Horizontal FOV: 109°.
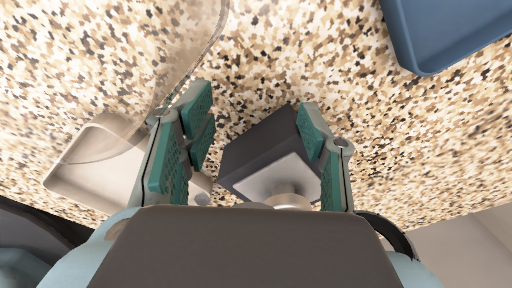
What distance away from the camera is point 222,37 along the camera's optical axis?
0.479 ft

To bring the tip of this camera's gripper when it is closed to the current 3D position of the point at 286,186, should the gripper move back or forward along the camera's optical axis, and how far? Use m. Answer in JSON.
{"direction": "forward", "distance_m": 0.033}

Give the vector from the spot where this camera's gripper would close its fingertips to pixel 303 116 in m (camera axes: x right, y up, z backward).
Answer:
(0.034, 0.003, 0.003)

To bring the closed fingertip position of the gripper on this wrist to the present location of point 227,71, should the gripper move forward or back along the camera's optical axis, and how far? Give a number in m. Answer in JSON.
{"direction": "forward", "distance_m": 0.031}

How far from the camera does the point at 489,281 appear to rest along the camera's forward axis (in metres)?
1.108

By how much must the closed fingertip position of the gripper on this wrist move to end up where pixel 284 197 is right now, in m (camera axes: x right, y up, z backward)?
(0.022, -0.058, -0.010)

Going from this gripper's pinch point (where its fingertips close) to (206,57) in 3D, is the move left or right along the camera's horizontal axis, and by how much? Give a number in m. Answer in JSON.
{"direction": "left", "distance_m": 0.041}

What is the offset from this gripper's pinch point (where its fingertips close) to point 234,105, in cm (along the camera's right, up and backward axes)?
(-2.1, 2.2, -5.1)

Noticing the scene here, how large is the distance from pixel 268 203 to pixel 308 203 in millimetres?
32

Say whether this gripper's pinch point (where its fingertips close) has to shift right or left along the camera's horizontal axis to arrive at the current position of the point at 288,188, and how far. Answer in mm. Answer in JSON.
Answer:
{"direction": "right", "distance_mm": 29}

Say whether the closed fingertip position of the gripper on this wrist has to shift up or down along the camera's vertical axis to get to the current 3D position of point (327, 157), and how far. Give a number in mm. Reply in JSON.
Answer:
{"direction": "down", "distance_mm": 24}

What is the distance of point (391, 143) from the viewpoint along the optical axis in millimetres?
213

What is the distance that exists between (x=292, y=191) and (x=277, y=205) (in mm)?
30

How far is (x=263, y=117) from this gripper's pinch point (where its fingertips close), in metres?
0.061

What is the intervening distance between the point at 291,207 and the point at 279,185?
0.030 metres

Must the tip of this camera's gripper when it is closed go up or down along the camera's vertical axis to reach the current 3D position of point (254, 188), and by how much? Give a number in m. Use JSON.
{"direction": "down", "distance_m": 0.058}

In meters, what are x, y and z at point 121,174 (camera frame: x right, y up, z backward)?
(-0.176, -0.040, -0.241)

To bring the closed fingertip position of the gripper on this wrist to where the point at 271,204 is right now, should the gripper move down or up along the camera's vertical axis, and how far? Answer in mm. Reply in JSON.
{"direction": "down", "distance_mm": 63}

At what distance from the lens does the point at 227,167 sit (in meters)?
0.176

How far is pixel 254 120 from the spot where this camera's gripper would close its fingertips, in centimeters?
6.2
